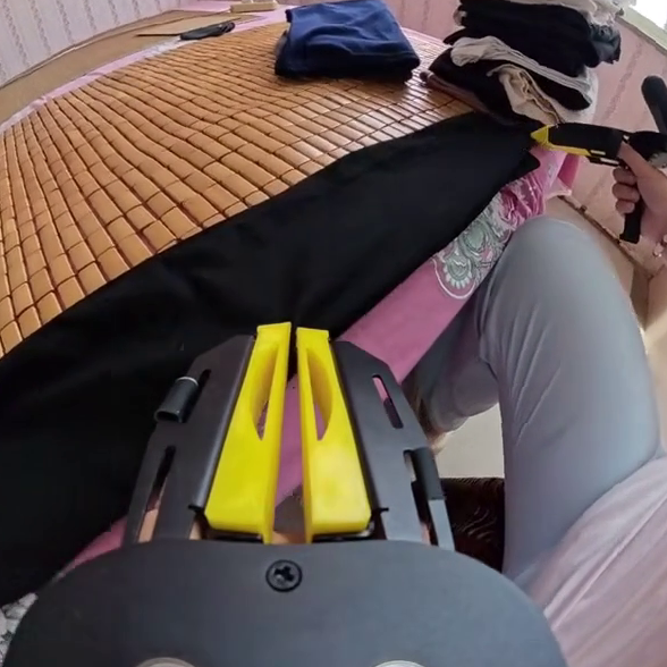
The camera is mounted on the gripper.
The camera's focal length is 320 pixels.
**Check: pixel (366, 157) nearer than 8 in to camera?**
no

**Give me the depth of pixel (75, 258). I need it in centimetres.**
about 28.9 cm

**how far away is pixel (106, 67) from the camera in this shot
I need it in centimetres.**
about 65.0 cm

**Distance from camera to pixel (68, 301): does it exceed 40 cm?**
no

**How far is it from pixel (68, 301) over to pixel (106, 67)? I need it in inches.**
about 41.1 in

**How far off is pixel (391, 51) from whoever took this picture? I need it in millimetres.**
about 486 mm

